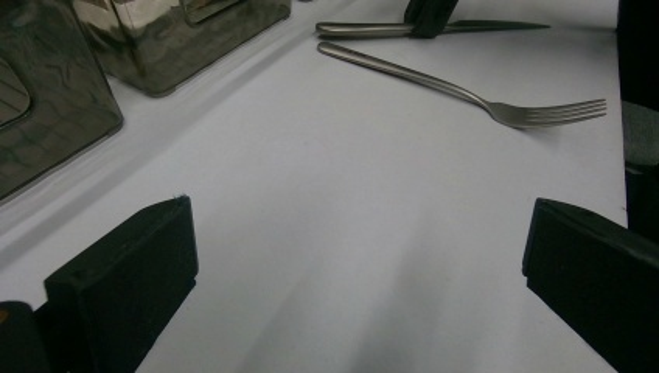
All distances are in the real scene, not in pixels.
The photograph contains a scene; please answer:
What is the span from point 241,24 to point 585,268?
0.799 feet

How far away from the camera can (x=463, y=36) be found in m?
0.294

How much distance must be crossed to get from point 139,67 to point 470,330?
0.215 m

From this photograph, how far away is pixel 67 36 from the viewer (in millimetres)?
144

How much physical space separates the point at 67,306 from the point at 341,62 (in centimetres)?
23.1

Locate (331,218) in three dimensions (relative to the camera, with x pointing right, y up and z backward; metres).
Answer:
(0.001, -0.015, -0.165)

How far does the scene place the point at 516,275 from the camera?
155 millimetres

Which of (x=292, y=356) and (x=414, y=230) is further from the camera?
(x=414, y=230)

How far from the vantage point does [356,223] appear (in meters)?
0.165

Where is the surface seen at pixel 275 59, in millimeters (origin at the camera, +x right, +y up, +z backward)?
(-39, 92, -244)

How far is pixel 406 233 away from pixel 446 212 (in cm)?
2.7

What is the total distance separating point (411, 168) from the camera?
0.626 feet

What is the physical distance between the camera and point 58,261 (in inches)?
5.44

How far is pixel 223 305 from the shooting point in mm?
134

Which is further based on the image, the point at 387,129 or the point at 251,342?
the point at 387,129

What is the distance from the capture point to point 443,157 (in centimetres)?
19.8

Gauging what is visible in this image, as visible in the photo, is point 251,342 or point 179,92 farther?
point 179,92

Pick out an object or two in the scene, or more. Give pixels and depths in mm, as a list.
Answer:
- knife (366, 28): 269 mm
- fork (467, 94): 232 mm
